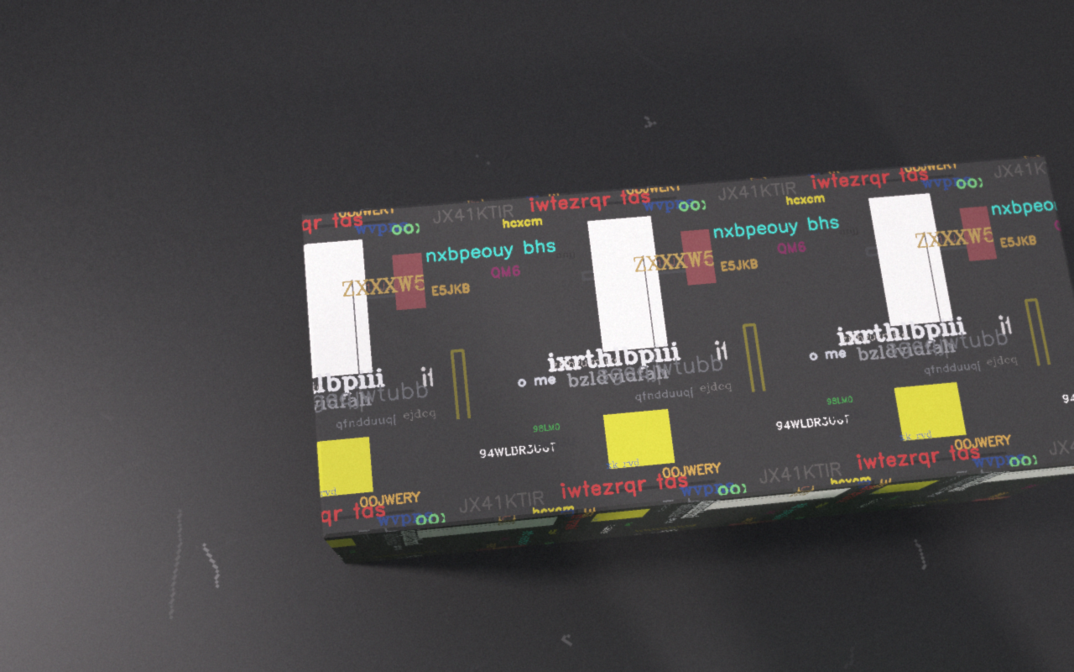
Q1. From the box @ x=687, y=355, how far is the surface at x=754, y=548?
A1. 8.0cm

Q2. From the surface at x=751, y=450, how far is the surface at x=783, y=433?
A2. 0.9cm

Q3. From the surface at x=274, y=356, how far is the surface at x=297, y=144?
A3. 6.4cm

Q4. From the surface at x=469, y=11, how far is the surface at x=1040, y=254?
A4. 18.1cm

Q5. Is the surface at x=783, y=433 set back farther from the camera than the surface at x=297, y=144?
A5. No

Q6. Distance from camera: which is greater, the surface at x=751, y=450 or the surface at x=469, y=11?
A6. The surface at x=469, y=11

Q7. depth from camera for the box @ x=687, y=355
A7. 32.4cm

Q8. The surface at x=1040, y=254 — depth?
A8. 33.6cm

